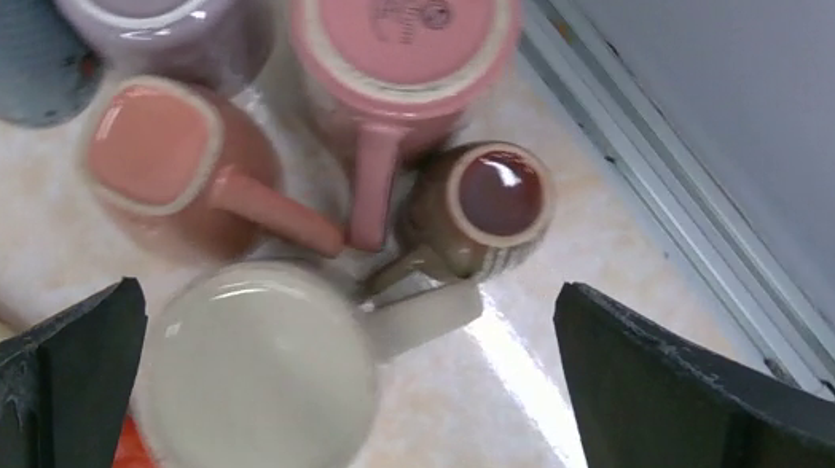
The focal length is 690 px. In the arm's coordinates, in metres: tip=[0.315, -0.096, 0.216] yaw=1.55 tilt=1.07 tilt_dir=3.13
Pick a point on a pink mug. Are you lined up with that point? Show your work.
Pink mug: at (177, 153)
Where the gripper would land if lowered straight down: (355, 310)
Error right in the picture: about -0.067 m
Error up in the picture: about 0.058 m
Picture right, in the arm's axes = (cos(yaw), sin(yaw)) = (cos(1.55), sin(1.55)) = (0.021, 1.000)
Picture up, in the arm's axes = (-sin(yaw), cos(yaw)) = (-1.000, 0.021)
Move = error right * picture right + error up * picture up = -0.067 * (0.021, 1.000) + 0.058 * (-1.000, 0.021) = (-0.059, -0.066) m
Target = tip + move = (0.315, -0.096) + (-0.059, -0.066) = (0.256, -0.162) m
Distance to move = sqrt((-0.059)^2 + (-0.066)^2) = 0.089 m
Lined up (within 0.02 m)? 0.089 >= 0.02, so no
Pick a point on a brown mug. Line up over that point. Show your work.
Brown mug: at (478, 209)
Where the gripper would land if lowered straight down: (355, 310)
Error right in the picture: about 0.046 m
Error up in the picture: about 0.041 m
Picture right, in the arm's axes = (cos(yaw), sin(yaw)) = (cos(1.55), sin(1.55)) = (0.021, 1.000)
Picture up, in the arm's axes = (-sin(yaw), cos(yaw)) = (-1.000, 0.021)
Move = error right * picture right + error up * picture up = 0.046 * (0.021, 1.000) + 0.041 * (-1.000, 0.021) = (-0.040, 0.047) m
Target = tip + move = (0.315, -0.096) + (-0.040, 0.047) = (0.275, -0.049) m
Distance to move = sqrt((-0.040)^2 + 0.047^2) = 0.062 m
Lined up before the move (within 0.02 m)? 0.062 >= 0.02, so no
